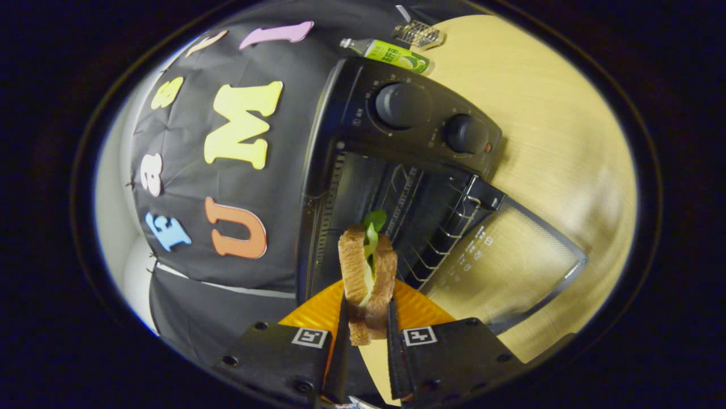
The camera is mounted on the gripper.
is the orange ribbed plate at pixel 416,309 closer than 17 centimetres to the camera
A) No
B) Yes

B)

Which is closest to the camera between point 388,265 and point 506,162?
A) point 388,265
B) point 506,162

A)

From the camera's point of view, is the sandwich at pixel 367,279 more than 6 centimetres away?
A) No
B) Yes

B)

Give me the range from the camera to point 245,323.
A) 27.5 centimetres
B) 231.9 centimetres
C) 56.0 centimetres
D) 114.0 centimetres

C)

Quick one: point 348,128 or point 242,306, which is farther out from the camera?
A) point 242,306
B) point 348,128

A)

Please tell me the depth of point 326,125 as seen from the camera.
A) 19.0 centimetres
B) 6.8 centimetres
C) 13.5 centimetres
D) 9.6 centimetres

D)

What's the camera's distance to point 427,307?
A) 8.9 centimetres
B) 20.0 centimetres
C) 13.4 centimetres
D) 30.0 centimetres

A)

